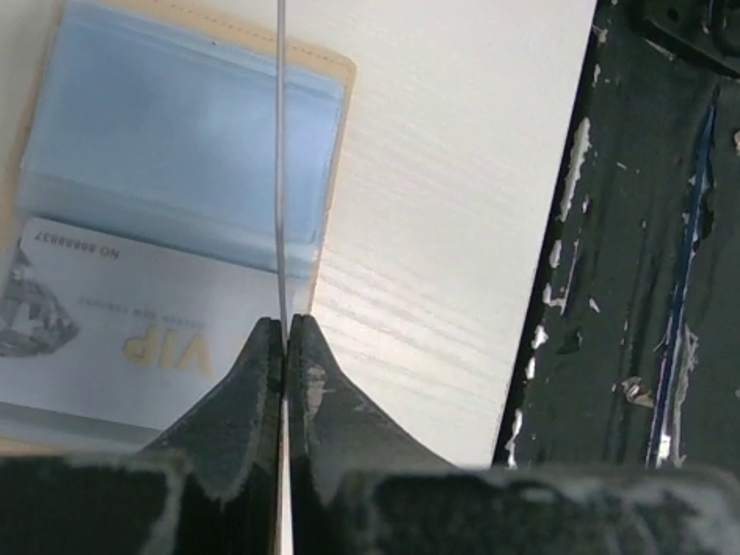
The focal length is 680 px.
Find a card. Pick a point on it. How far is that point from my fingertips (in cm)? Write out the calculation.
Where the fingertips would meet: pixel (286, 330), depth ≈ 14.9 cm
Card: pixel (126, 314), depth ≈ 20.4 cm
Forward = object depth - fingertip depth = 20.4 - 14.9 = 5.5 cm
Right of the fingertips ≈ -4.9 cm
Down from the fingertips ≈ 0.2 cm
Distance = sqrt(forward^2 + right^2 + down^2) = sqrt(5.5^2 + (-4.9)^2 + 0.2^2) = 7.4 cm
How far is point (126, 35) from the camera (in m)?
0.218
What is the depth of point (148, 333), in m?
0.204
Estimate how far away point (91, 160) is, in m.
0.208
